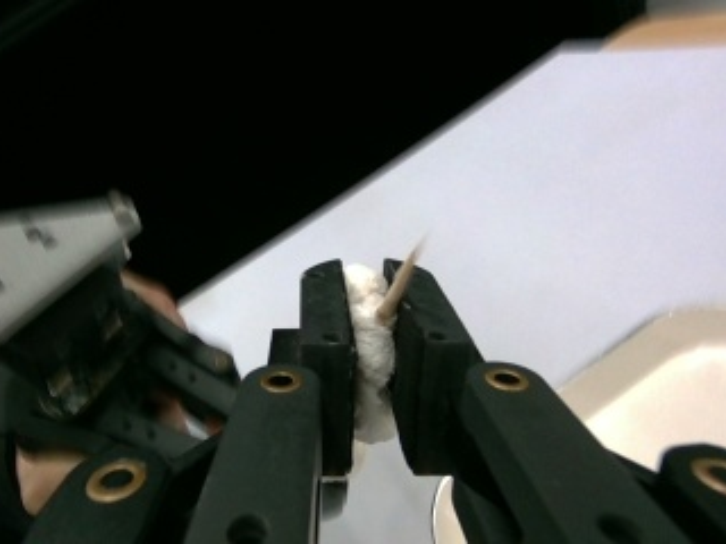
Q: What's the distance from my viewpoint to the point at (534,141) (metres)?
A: 0.411 m.
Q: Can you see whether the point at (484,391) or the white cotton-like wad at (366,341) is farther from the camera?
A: The white cotton-like wad at (366,341).
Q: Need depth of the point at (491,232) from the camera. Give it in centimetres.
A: 34.2 cm.
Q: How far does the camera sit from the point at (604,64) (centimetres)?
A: 46.1 cm.
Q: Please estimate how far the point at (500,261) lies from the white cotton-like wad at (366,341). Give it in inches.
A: 9.2 in.
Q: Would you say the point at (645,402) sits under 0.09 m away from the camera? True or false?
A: False.
